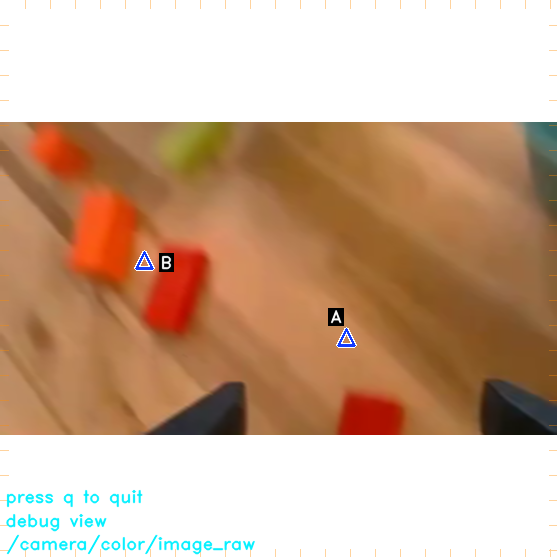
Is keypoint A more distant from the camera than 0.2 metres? Yes.
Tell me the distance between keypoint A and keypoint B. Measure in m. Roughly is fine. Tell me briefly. Keypoint A and keypoint B sit about 0.17 metres from each other.
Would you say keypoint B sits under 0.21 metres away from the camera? No.
